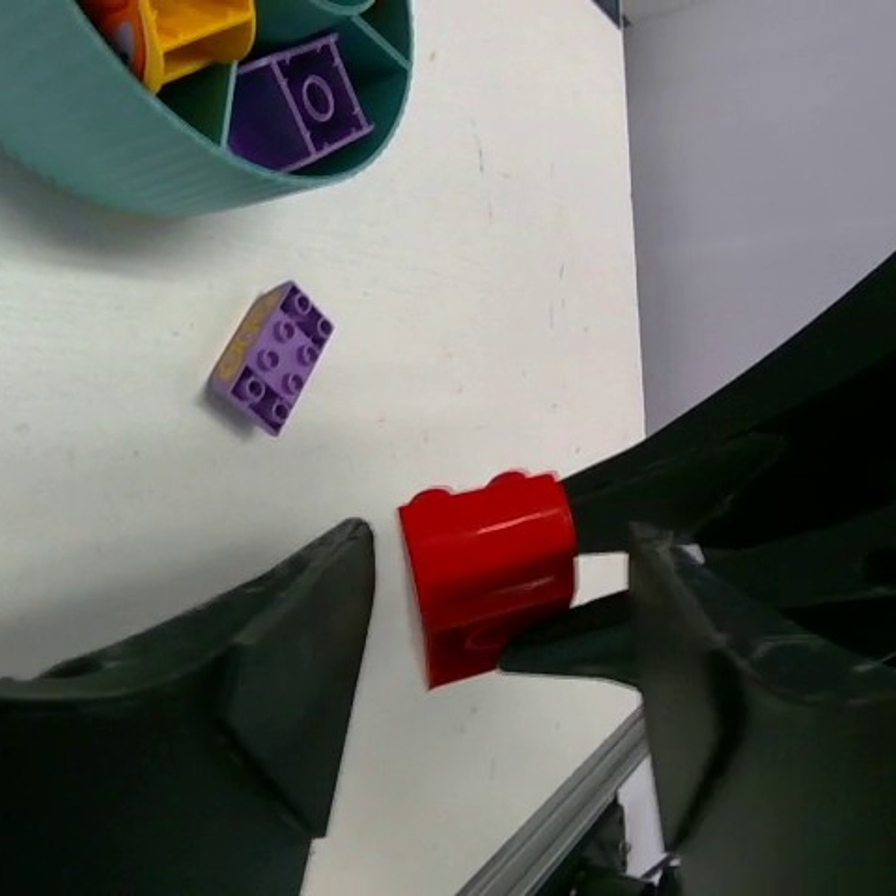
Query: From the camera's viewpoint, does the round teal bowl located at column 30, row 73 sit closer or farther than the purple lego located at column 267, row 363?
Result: closer
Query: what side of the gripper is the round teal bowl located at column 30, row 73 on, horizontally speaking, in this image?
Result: left
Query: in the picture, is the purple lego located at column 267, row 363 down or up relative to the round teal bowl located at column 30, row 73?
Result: down
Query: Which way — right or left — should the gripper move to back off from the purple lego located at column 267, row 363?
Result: right
